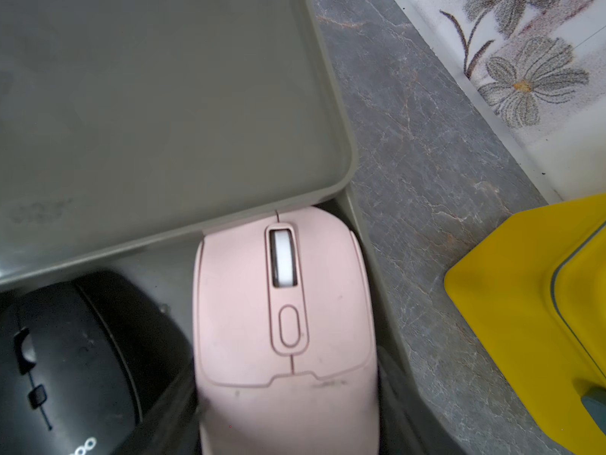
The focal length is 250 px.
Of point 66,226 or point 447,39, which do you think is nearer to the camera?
point 66,226

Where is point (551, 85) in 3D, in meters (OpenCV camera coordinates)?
(0.302, -0.162, 0.330)

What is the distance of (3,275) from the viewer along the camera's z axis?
71 millimetres

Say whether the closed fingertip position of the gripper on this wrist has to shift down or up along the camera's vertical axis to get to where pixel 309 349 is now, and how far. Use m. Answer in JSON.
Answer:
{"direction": "up", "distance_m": 0.018}

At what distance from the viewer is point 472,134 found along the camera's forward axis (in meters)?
0.36

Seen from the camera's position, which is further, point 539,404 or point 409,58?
point 409,58

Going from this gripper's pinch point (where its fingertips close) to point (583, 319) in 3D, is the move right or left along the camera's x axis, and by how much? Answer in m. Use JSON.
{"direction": "right", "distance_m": 0.192}

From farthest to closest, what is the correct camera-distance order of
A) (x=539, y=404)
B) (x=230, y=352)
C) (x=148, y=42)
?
(x=539, y=404)
(x=148, y=42)
(x=230, y=352)

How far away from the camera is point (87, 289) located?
11.5 centimetres

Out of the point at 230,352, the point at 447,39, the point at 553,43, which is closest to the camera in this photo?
the point at 230,352

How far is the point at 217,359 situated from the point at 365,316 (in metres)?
0.04

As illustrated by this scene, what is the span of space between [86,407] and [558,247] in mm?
338

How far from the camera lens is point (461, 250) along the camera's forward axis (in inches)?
12.93

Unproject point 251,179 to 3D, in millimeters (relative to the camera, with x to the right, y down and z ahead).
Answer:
(-18, -16, 87)

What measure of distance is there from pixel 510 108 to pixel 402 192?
0.21 meters

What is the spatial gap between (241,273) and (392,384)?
0.179ft

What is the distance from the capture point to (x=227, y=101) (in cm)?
9.0

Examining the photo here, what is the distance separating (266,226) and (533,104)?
0.44 meters

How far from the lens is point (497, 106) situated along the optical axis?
0.39 metres

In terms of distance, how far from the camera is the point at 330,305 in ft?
0.24

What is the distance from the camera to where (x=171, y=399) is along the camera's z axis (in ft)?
0.23

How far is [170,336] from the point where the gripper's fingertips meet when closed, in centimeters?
7.2

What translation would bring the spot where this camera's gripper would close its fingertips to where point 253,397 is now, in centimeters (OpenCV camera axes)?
(-0.6, -0.8, -3.1)

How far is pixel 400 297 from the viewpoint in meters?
0.31

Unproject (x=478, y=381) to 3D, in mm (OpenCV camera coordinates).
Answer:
(196, 161, 307)

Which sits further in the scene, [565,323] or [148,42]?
[565,323]

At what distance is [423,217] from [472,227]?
6.5cm
